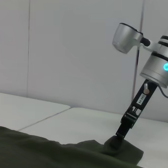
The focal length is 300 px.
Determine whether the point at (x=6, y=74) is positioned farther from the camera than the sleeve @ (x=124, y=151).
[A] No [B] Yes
B
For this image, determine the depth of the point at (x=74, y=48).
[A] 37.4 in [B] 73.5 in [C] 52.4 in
A
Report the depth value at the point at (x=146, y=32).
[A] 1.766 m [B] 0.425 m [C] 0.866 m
C
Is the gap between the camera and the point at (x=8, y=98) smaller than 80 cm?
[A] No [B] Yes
A
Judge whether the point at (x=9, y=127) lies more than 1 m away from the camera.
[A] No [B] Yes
A
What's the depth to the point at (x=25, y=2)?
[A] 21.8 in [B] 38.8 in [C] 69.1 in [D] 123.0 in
B
